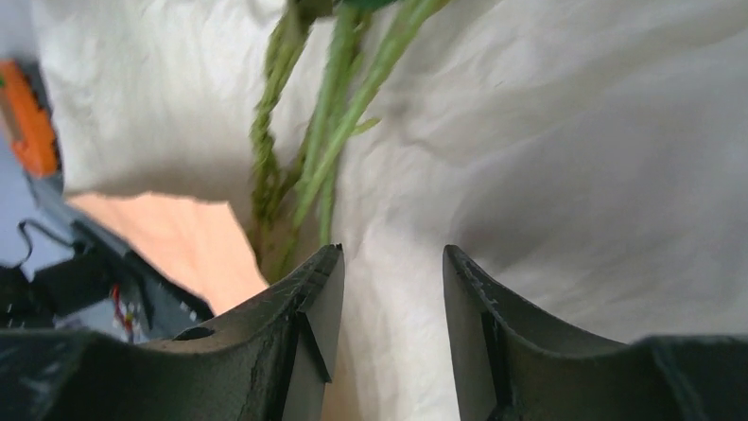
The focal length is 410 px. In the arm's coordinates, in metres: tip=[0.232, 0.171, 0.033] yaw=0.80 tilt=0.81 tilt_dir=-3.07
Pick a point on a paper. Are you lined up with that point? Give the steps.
Paper: at (580, 149)
Where the gripper would land if lowered vertically: (421, 234)
Gap right in the picture ~ 0.054 m
Gap up in the picture ~ 0.044 m
Picture right, in the arm's axes = (cos(yaw), sin(yaw)) = (cos(0.80), sin(0.80)) = (0.697, 0.717)
Picture up, in the arm's axes = (-sin(yaw), cos(yaw)) = (-0.717, 0.697)
Move = gap right * picture right + gap up * picture up = 0.054 * (0.697, 0.717) + 0.044 * (-0.717, 0.697) = (0.006, 0.069) m
Goal = tip + move = (0.232, 0.171) + (0.006, 0.069) = (0.238, 0.240) m
Distance to move = sqrt(0.006**2 + 0.069**2) = 0.069 m
Lined up (within 0.02 m)? 0.069 >= 0.02, so no
